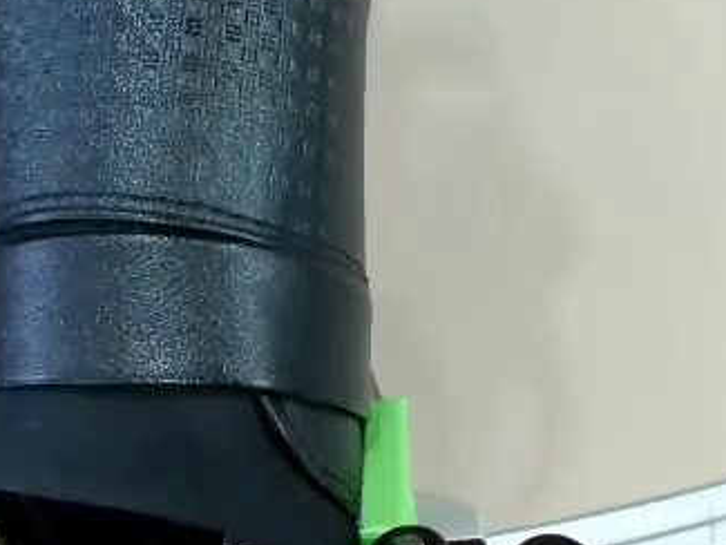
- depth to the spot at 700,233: 35.6 cm
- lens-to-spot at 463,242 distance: 35.8 cm
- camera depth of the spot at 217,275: 11.5 cm
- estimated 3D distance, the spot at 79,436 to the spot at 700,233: 31.9 cm
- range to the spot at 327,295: 12.7 cm
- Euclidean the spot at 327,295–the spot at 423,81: 23.6 cm
